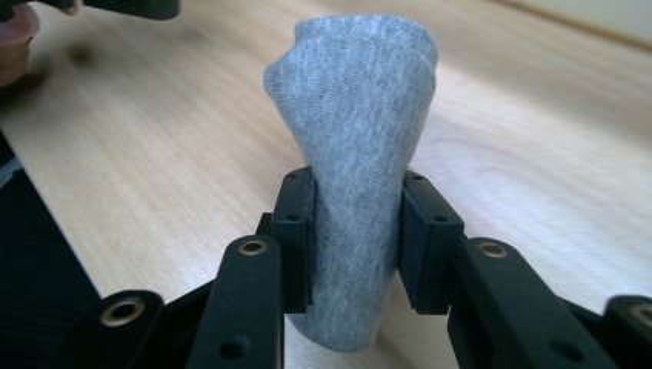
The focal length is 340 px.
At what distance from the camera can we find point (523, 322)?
0.163ft

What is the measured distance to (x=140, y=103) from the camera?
18.4cm

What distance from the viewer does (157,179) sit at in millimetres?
159

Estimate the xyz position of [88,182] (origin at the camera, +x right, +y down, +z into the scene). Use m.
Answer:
(-0.120, -0.001, 0.167)

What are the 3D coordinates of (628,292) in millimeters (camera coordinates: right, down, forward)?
(91, 33, 100)

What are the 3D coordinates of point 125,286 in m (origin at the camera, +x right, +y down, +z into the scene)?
(-0.083, 0.043, 0.138)

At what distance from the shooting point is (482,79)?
0.14 metres

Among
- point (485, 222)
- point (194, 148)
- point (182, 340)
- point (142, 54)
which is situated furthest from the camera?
point (142, 54)

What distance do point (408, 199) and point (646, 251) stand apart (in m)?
0.08

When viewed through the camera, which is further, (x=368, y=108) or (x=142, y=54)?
(x=142, y=54)

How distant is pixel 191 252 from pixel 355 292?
8.3cm

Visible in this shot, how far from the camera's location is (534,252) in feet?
0.36

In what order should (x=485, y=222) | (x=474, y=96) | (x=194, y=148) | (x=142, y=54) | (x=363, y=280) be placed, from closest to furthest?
(x=363, y=280), (x=485, y=222), (x=474, y=96), (x=194, y=148), (x=142, y=54)

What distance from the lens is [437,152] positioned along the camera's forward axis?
13.3cm

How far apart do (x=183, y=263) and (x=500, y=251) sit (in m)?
0.12

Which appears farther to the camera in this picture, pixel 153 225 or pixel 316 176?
pixel 153 225

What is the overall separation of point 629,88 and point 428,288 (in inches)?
4.82

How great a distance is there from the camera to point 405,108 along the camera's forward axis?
8.7 centimetres

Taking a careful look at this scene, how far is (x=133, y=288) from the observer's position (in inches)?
5.40

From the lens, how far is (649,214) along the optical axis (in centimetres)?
10.8

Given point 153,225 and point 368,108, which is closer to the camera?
point 368,108

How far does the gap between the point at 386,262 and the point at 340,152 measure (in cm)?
3.1

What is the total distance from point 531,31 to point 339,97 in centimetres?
11.7
